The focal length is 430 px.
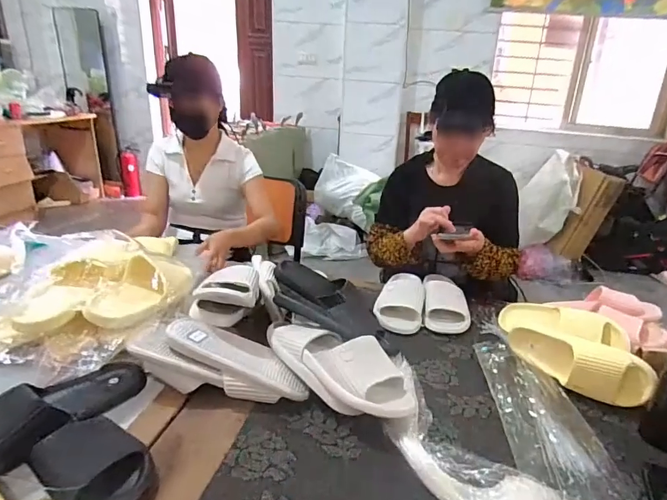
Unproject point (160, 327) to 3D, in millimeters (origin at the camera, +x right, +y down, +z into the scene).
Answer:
(-299, 134, 778)

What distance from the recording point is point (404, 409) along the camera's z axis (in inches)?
26.72

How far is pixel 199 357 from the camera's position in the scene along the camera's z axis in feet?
2.41

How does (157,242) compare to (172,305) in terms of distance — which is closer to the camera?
(172,305)

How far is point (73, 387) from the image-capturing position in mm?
681

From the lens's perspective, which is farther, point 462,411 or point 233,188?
point 233,188

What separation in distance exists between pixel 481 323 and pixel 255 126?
2152 mm

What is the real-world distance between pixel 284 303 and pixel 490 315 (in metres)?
0.51

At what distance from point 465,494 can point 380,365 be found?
0.23 meters

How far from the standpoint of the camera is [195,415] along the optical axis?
0.72 meters

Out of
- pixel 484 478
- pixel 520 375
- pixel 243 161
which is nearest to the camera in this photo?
pixel 484 478

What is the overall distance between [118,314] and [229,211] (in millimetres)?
807

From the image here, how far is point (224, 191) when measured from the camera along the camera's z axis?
1527 mm

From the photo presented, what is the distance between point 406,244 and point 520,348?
0.43 meters

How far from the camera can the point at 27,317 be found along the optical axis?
797mm

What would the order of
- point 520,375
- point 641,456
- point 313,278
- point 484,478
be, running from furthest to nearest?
point 313,278 → point 520,375 → point 641,456 → point 484,478

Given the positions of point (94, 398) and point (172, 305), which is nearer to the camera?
point (94, 398)

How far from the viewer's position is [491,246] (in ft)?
3.64

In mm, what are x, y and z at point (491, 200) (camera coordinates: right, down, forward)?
(476, -150, 1266)

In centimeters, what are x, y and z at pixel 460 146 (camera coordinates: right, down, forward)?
(34.6, -28.2, 115.4)

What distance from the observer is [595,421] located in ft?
2.42

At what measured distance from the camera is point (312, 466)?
0.63 meters

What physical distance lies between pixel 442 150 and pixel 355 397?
753 millimetres
